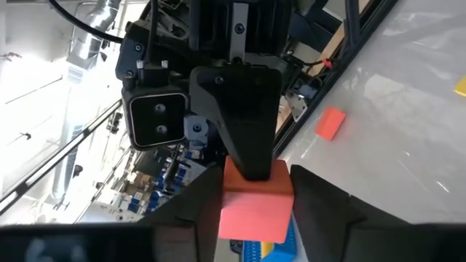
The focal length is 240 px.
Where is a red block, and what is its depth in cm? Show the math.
Location: (329, 124)
Opposite edges: (322, 136), (337, 109)
Apparent size = √((337 − 322)² + (136 − 109)²) = 31 px
True size ≈ 5.9 cm
Depth = focal length × true size ÷ apparent size = 240 × 5.9 ÷ 31 = 45.7 cm
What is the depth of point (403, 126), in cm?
32.6
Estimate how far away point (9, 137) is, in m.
2.99
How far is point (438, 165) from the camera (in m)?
0.26
